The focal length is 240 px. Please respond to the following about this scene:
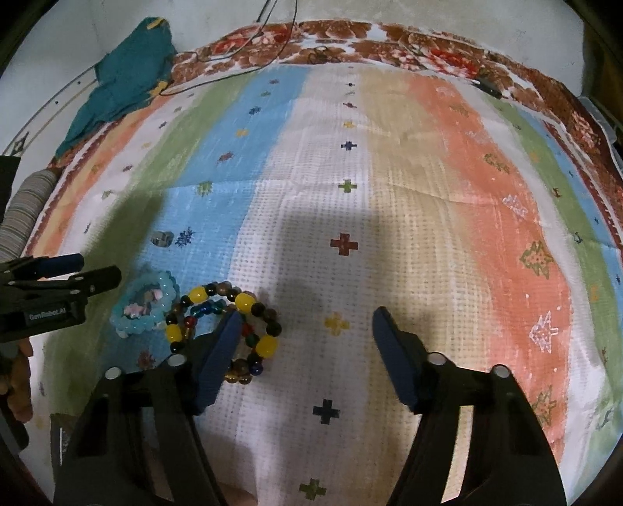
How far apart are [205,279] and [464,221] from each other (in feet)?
0.724

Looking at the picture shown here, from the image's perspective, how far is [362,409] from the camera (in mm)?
119

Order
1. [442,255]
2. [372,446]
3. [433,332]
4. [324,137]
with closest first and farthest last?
[372,446] → [433,332] → [442,255] → [324,137]

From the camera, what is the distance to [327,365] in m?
0.135

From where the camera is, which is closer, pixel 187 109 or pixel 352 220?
pixel 352 220

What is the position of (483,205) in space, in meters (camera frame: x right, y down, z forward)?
(0.165, -0.047, 0.184)

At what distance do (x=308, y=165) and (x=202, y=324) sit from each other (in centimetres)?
17.1

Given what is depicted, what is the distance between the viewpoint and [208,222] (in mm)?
201

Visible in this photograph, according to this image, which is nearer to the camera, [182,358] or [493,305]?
[182,358]

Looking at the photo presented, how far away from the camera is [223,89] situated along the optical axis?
377 millimetres

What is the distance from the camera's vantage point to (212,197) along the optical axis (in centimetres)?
21.7

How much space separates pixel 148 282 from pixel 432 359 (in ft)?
0.709

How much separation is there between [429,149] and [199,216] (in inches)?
9.98

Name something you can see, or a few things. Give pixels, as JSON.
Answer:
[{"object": "multicoloured bracelet", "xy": [221, 305]}, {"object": "blue bracelet", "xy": [144, 304]}]

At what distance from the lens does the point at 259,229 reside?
7.49 inches

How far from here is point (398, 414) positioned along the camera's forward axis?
0.114 meters

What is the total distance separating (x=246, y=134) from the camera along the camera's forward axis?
27.1cm

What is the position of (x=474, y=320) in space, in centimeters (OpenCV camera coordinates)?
(11.6, 4.7, 13.7)
